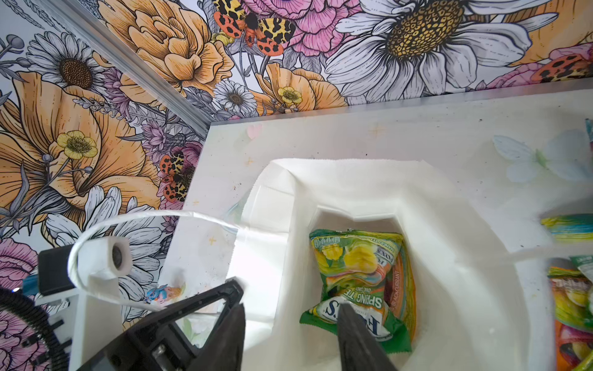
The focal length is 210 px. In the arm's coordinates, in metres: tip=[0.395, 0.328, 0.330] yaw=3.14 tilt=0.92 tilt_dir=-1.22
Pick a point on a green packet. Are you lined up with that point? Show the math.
Green packet: at (355, 255)
Where the gripper would land if lowered vertically: (352, 295)
Error right in the picture ≈ 0.008 m
Error up in the picture ≈ 0.045 m
Picture right, in the arm's axes = (cos(yaw), sin(yaw)) = (cos(3.14), sin(3.14)) = (-1.000, 0.002)
Picture up, in the arm's axes = (-sin(yaw), cos(yaw)) = (-0.002, -1.000)
Move = error right × picture right + error up × picture up = 0.008 × (-1.000, 0.002) + 0.045 × (-0.002, -1.000) = (-0.008, -0.045) m
New position = tip + move = (0.395, 0.328) + (-0.008, -0.045) = (0.387, 0.283) m
Length of the move = √((-0.008)² + (-0.045)²) = 0.046 m
Lined up (within 0.02 m)? 0.046 ≥ 0.02, so no
